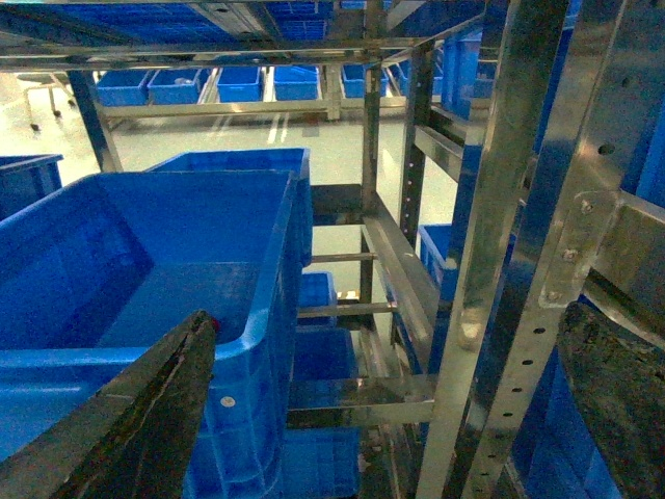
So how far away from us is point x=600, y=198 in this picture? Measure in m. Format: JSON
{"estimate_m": 0.350}
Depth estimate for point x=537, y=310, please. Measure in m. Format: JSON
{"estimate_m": 0.432}
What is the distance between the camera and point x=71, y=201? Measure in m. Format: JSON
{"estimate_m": 0.576}
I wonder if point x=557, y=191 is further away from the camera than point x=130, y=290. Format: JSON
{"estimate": false}
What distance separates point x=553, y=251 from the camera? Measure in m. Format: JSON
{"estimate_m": 0.381}
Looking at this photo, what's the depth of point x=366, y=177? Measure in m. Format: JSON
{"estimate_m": 1.081}
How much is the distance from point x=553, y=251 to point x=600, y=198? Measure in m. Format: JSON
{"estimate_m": 0.059}
